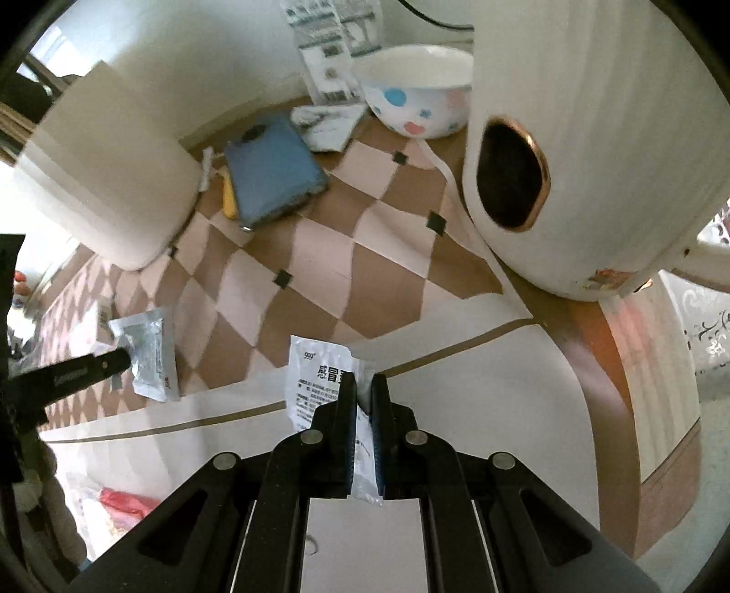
Prompt: what is distance of the surface at (158,487) to the camera
(in centimetres) Round it.
Response: 15 centimeters.

Prompt: how far away is the surface at (578,439) from the camera in this shot
(in centimetres) Round it.
Response: 12 centimeters.

Prompt: Next: depth of the surface at (330,133) minus depth of the surface at (582,332). (in centimetres) Round it.
Response: 9 centimeters.

Prompt: What is the depth value of the surface at (183,352) (centimetres)? Round it.
Response: 19 centimeters.

Prompt: Camera-to-surface at (361,336) range (centimetres)? Round it.
Response: 17 centimeters.

Prompt: Depth of the surface at (412,251) from the viewer (centimetres)? Round it.
Response: 18 centimeters.

Prompt: What distance separates the surface at (330,133) from the surface at (582,332) (centimetres)? Round it.
Response: 26 centimeters.

